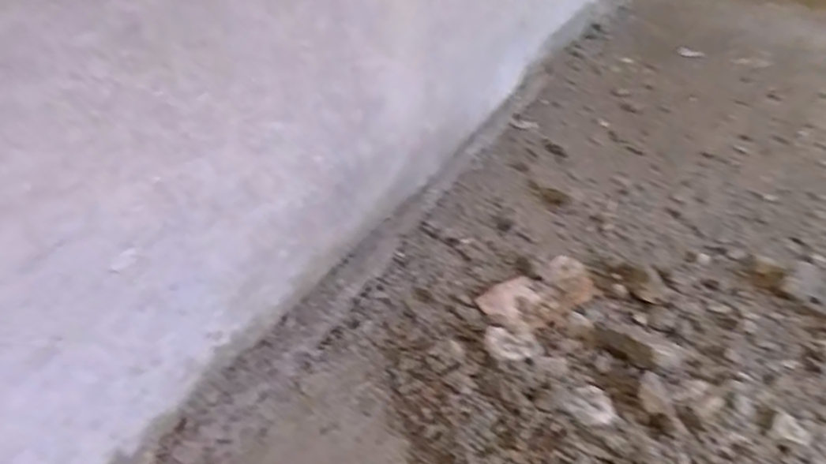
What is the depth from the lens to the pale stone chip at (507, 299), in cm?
79.9
